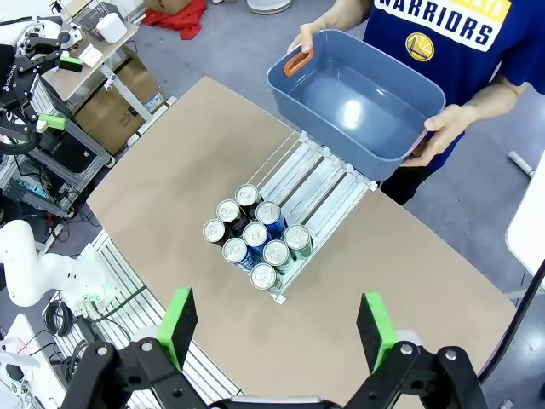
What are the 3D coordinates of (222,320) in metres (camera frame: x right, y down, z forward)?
(-0.120, 0.266, 0.714)

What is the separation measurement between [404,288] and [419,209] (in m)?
1.097

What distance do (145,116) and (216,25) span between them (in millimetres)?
1078

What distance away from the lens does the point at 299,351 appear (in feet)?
2.173

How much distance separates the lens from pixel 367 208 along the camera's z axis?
2.415 ft

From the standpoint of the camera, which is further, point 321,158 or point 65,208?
point 65,208

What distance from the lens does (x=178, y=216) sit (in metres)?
0.822

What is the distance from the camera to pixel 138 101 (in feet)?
5.902

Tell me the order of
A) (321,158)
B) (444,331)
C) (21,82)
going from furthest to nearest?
(321,158), (444,331), (21,82)

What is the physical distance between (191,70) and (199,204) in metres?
1.744

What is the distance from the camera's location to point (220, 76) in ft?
6.751

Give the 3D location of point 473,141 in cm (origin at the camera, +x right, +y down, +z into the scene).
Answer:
(130.5, -46.0, 164.3)

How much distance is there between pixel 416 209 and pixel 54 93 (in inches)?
98.00

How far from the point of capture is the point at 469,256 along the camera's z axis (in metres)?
1.479

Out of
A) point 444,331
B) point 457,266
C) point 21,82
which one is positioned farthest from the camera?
point 457,266

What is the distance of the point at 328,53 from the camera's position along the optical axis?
0.568 meters

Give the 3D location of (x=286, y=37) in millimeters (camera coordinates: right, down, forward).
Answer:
(113, -1342, 2087)

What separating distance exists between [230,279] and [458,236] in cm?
140.0

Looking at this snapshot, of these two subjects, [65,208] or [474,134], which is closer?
[474,134]

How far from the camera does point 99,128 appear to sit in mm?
1767

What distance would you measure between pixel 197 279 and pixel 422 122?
63.4 centimetres

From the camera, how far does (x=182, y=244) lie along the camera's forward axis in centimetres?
79.5

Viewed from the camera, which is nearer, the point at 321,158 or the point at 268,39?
the point at 321,158
